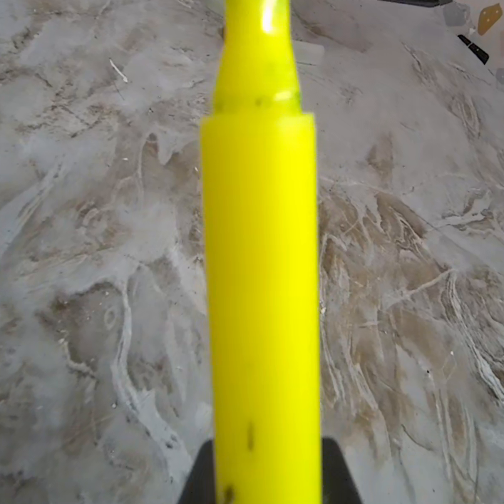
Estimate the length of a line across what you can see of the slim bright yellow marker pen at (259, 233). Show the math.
Real size ≈ 1.3 cm
Edges: (204, 235), (316, 232)
Apparent size = √((316 − 204)² + (235 − 232)²) = 112 px
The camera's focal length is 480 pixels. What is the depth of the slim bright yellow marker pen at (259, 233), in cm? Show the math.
Distance = focal length × real size ÷ apparent size = 480 × 1.3 ÷ 112 = 5.6 cm
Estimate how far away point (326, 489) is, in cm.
6.8
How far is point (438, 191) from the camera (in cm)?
39.1
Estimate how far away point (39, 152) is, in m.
0.236
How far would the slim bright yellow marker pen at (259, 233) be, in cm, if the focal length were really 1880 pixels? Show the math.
Distance = focal length × real size ÷ apparent size = 1880 × 1.3 ÷ 112 = 21.8 cm
